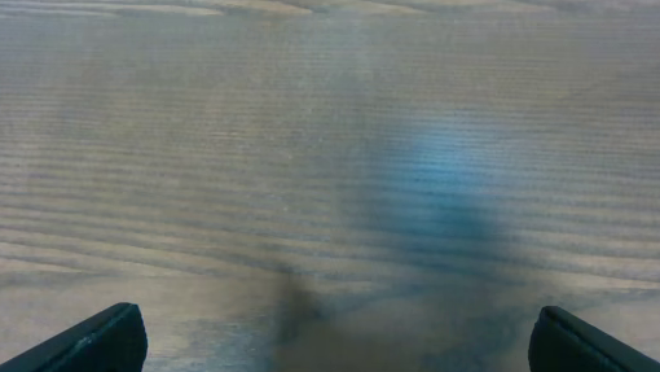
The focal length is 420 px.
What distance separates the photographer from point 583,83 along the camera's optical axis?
23.5 cm

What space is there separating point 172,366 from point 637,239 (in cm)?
21.3

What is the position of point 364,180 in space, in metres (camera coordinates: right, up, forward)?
(0.017, 0.003, 0.212)

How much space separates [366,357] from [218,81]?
6.85 inches

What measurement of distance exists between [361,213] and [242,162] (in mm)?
69

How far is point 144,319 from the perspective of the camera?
0.18 meters

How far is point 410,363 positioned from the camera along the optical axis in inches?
6.72

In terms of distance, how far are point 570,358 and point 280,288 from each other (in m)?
0.13

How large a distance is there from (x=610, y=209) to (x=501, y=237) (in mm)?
56

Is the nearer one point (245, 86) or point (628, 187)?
point (628, 187)

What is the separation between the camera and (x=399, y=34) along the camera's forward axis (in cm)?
26.2

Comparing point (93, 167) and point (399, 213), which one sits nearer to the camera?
point (399, 213)

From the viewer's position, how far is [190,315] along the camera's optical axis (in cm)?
18.5

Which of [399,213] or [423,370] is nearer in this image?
[423,370]

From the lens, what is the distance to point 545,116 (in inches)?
8.89

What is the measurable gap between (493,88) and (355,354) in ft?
0.53

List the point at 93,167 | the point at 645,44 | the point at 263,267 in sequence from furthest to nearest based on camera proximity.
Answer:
the point at 645,44
the point at 93,167
the point at 263,267

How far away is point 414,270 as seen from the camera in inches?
7.43

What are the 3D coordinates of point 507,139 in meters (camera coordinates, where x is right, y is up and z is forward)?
(0.094, 0.025, 0.220)

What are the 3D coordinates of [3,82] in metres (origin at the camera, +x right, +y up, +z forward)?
(-0.204, 0.065, 0.259)

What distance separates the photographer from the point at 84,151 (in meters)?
0.23

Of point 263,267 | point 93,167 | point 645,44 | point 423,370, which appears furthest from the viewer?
point 645,44

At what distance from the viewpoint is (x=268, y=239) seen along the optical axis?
0.20m
